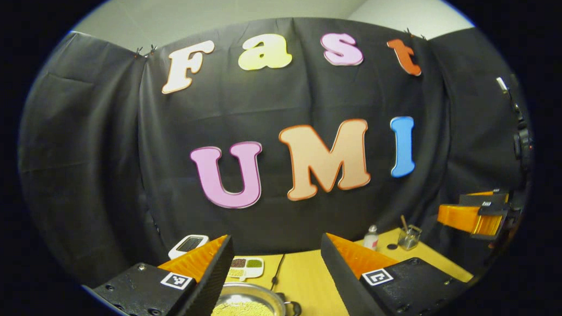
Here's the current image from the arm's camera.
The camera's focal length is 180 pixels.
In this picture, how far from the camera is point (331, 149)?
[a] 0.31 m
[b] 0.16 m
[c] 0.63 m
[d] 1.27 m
c

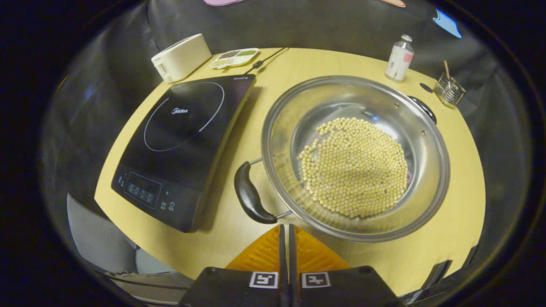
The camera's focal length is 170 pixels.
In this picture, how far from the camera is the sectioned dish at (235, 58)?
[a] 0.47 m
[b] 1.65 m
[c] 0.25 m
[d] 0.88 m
a

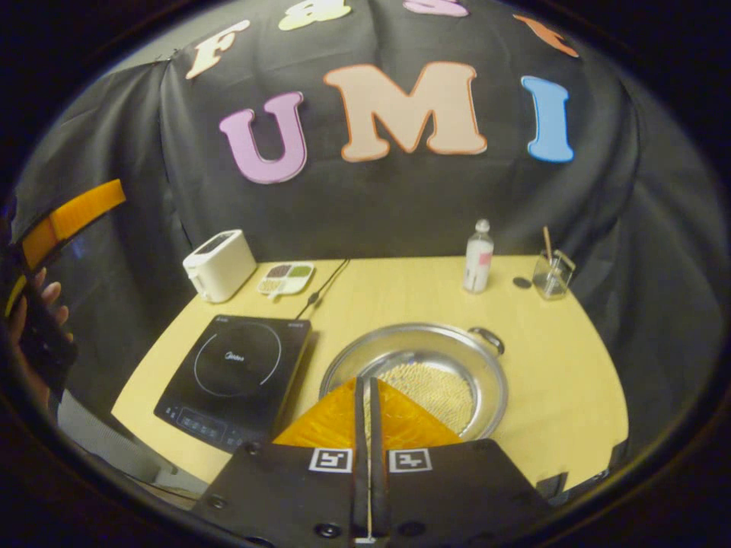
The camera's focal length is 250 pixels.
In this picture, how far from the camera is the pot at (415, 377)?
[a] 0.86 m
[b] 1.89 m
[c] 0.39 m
c

